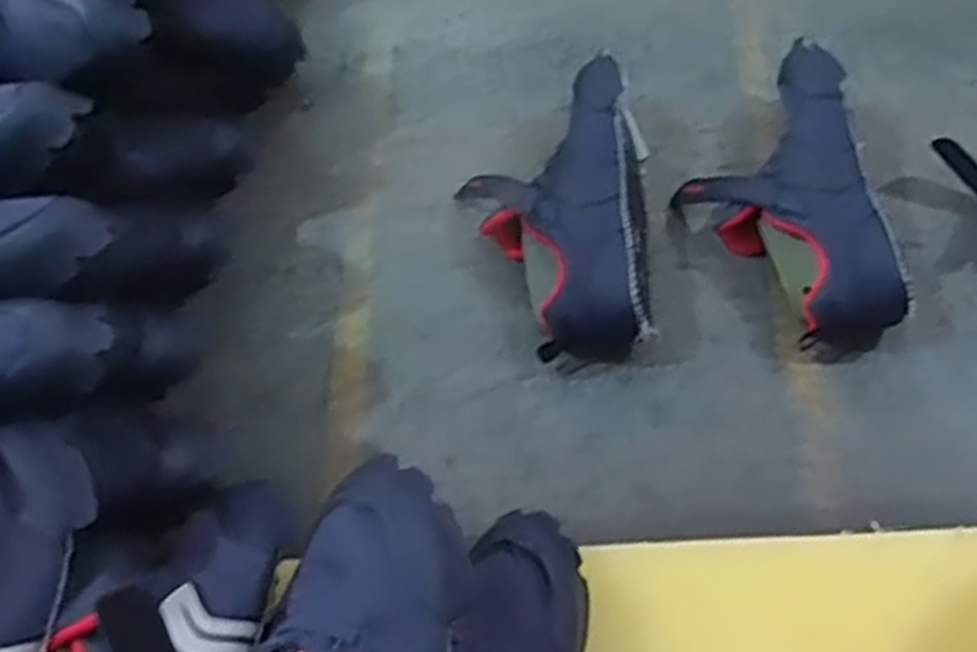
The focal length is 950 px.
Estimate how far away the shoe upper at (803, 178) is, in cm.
79.1
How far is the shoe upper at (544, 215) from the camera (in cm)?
78.9
